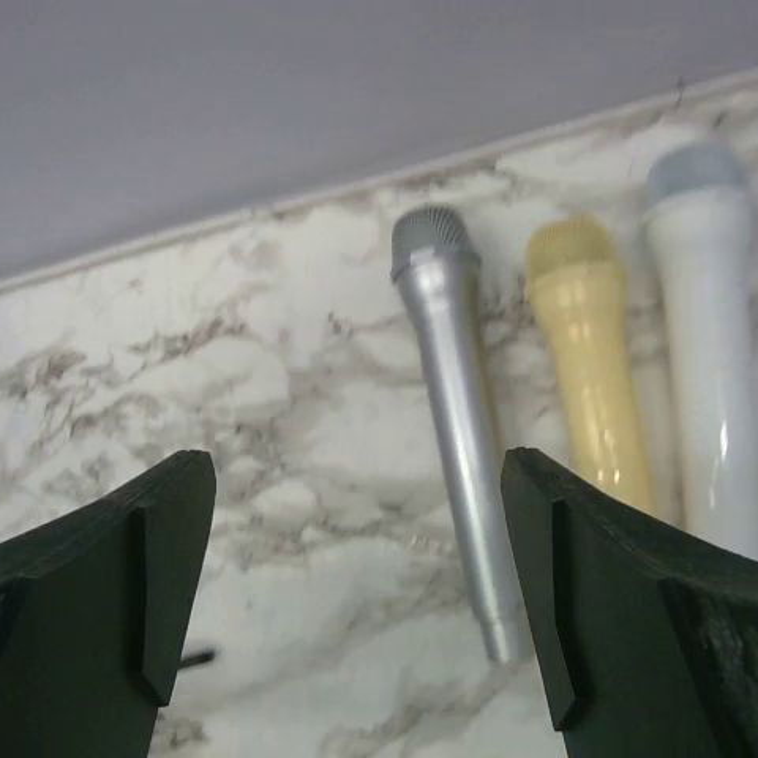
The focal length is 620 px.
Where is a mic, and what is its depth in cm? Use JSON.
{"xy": [700, 209], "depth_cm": 27.4}
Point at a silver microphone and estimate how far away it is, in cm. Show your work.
Pixel: (436, 264)
Endpoints: (427, 206), (487, 657)
Size in pixels = sqrt((487 - 427)**2 + (657 - 206)**2) = 455 px
Real size ~ 23.4 cm
Distance from the camera = focal length * real size / size in pixels = 620 * 23.4 / 455 = 31.9 cm
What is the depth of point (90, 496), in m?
0.434
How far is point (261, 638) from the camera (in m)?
0.364
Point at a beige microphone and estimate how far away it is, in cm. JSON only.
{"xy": [574, 267], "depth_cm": 29.1}
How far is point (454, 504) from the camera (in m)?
0.314
